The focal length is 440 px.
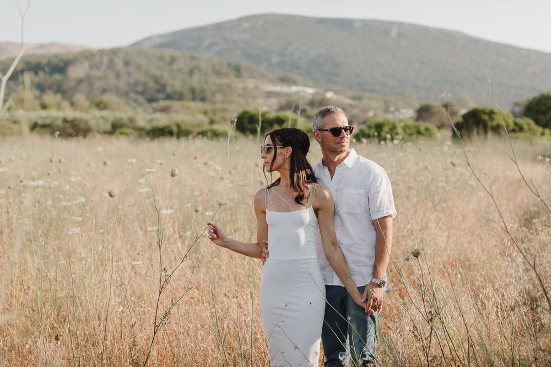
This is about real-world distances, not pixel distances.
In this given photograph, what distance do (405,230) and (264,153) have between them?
249 centimetres

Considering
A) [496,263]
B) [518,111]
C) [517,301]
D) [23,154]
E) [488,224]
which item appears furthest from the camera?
[518,111]

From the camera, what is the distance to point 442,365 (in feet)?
8.15

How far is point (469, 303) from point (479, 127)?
41.4 feet

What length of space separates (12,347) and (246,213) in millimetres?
2397

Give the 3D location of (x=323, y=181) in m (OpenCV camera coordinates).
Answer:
(0.29, -0.01, 2.61)

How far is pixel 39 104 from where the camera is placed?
40594mm

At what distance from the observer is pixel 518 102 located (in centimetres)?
3797

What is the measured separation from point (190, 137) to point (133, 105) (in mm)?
53547

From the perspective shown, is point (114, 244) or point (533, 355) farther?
point (114, 244)

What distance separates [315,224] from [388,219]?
41 cm

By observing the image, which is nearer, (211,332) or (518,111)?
(211,332)

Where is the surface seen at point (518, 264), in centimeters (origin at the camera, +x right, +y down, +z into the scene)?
(193, 64, 349)

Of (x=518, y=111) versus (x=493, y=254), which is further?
(x=518, y=111)

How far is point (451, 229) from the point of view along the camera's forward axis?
4.75m

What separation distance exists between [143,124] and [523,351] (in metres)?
25.6

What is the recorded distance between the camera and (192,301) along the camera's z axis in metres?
3.26

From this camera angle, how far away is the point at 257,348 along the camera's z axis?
284cm

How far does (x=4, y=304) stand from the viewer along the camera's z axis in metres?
3.11

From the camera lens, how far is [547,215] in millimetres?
4449

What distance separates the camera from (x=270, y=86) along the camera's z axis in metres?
79.8

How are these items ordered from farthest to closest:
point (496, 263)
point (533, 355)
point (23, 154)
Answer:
point (23, 154) → point (496, 263) → point (533, 355)

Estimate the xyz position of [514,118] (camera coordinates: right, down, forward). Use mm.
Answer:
(8697, -2367, 16000)
